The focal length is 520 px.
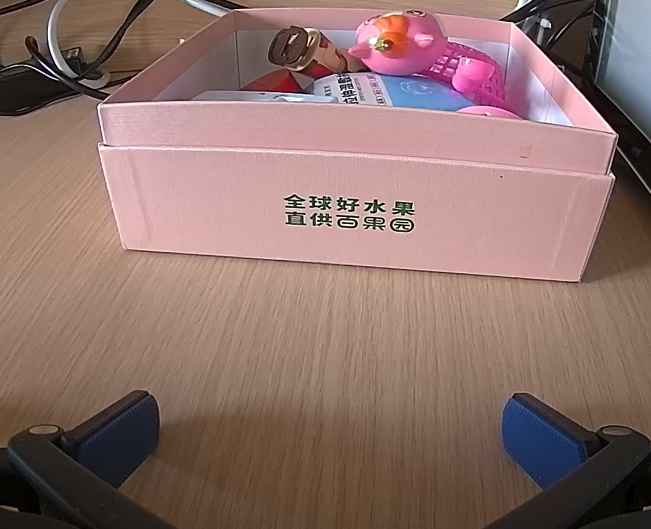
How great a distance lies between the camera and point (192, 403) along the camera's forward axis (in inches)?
6.32

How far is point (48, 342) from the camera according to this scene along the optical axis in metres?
0.18

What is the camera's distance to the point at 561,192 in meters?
0.18

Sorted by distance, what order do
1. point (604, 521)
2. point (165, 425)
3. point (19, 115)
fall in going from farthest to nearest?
point (19, 115), point (165, 425), point (604, 521)

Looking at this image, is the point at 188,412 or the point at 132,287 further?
the point at 132,287

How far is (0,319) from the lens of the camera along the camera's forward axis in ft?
0.62

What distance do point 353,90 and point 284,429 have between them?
17.2 centimetres

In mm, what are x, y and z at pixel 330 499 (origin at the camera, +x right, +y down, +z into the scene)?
(1, 64, 135)

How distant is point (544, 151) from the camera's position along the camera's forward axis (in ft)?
0.57

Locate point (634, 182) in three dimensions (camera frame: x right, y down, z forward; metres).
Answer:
(0.187, -0.051, 0.279)

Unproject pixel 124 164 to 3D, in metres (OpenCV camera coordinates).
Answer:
(-0.080, -0.040, 0.198)

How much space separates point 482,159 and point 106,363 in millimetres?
151

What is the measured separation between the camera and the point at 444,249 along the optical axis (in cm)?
20.2

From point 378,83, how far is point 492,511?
20.8 cm

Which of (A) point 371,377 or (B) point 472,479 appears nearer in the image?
(B) point 472,479

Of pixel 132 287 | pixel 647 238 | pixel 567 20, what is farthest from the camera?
pixel 567 20

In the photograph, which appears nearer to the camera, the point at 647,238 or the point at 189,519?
the point at 189,519

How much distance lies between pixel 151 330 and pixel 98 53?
365 millimetres

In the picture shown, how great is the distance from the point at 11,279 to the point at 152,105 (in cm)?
10.7

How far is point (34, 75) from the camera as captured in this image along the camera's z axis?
14.92 inches

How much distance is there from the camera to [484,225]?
7.60 inches

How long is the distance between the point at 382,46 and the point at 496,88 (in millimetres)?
67

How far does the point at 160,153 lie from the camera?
7.59 inches
